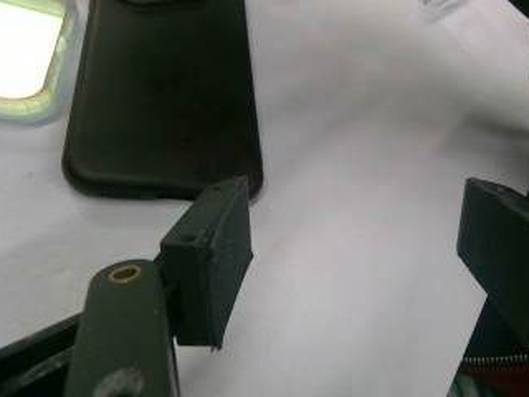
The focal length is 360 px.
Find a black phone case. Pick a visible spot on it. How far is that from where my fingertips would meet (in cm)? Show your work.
Where the fingertips would meet: pixel (351, 205), depth ≈ 11.2 cm
Black phone case: pixel (162, 136), depth ≈ 15.1 cm
Ahead = object depth − fingertip depth = 15.1 − 11.2 = 3.9 cm
Right of the fingertips ≈ -7.6 cm
Down from the fingertips ≈ -2.8 cm
Distance = √(ahead² + right² + down²) = √(3.9² + (-7.6)² + (-2.8)²) = 9.0 cm
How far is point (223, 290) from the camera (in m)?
0.08
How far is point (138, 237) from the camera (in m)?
0.14
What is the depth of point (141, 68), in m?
0.16
